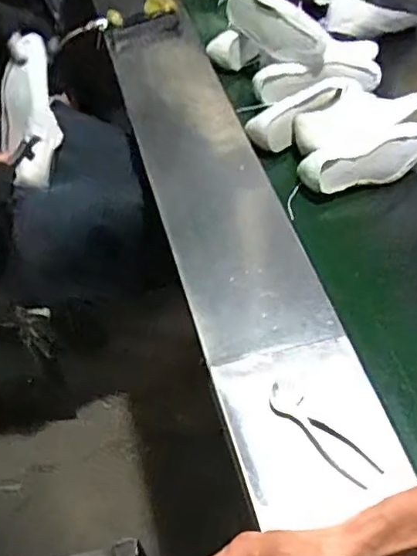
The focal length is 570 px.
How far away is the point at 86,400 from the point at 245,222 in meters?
0.81

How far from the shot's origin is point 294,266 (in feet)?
3.20

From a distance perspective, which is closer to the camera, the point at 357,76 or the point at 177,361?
the point at 357,76

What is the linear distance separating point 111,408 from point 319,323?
0.87 metres

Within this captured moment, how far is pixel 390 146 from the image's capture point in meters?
1.16

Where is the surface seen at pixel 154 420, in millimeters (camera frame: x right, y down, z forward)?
(-149, 399, 1545)

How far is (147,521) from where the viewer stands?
1433 mm

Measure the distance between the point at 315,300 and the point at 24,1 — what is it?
1317 mm

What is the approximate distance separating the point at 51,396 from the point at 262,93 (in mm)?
934

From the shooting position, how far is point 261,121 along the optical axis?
48.17 inches

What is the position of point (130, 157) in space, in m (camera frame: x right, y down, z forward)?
(-0.164, -0.249, 1.347)

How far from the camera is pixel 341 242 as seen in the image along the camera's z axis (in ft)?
3.86

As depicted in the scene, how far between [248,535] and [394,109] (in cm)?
104.1

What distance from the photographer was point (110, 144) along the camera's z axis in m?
1.33

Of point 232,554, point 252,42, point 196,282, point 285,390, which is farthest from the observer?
point 252,42

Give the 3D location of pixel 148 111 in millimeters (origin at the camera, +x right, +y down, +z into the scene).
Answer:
(-110, -309, 1204)

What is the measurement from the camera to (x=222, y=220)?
106.1 centimetres

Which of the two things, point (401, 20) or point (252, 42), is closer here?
point (252, 42)

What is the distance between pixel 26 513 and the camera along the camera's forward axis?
1.40m

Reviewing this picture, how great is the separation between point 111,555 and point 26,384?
594 millimetres

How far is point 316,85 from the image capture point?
1.27 metres

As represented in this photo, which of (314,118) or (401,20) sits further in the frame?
(401,20)

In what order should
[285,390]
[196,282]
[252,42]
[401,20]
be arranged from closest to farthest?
[285,390] → [196,282] → [252,42] → [401,20]
